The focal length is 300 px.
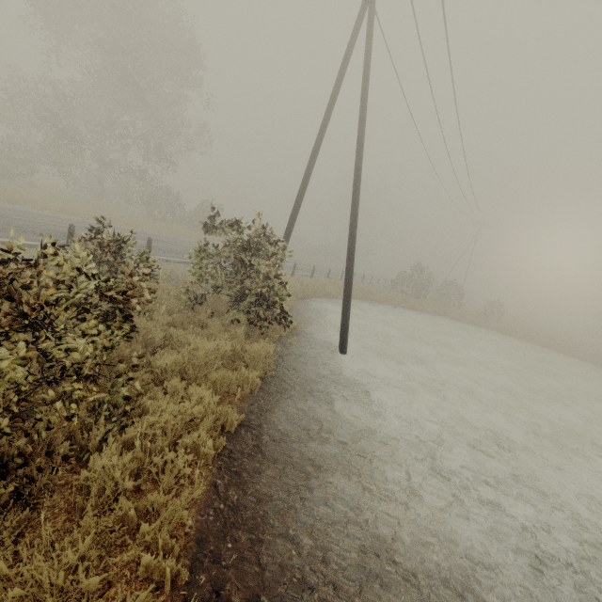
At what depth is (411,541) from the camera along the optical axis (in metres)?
3.77

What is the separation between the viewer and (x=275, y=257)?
818 cm

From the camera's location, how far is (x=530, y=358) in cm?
2064

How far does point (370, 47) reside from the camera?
9109 mm

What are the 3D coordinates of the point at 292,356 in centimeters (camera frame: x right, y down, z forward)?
(-24, 148, 810)

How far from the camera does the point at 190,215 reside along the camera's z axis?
29594 millimetres

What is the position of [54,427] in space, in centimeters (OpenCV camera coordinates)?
(-199, 102, 243)

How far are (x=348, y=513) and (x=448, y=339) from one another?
54.5ft

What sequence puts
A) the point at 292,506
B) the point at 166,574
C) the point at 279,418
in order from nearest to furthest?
the point at 166,574 < the point at 292,506 < the point at 279,418

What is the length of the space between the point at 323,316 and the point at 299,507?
33.2 feet

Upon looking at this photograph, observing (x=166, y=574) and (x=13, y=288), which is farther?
(x=13, y=288)

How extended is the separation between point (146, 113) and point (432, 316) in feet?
98.0

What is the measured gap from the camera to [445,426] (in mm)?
7141

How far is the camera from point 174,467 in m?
3.36

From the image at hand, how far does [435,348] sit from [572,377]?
36.6ft

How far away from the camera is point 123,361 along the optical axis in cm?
310

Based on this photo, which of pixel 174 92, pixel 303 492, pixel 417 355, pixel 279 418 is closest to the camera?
pixel 303 492

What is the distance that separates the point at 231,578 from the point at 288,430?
2385 millimetres

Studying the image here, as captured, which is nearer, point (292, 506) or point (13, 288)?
point (13, 288)

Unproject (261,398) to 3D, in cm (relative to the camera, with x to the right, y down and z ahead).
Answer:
(-74, 184, 570)

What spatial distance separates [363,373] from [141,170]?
26.4m

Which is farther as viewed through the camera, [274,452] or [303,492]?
[274,452]

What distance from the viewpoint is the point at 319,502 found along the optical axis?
3.86m
